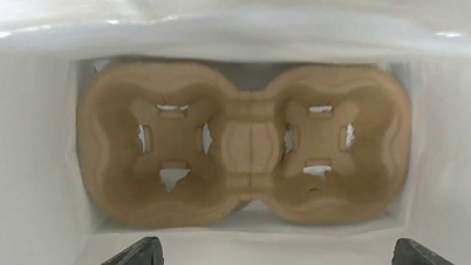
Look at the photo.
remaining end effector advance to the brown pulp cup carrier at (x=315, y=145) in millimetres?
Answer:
167
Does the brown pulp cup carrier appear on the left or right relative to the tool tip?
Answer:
right
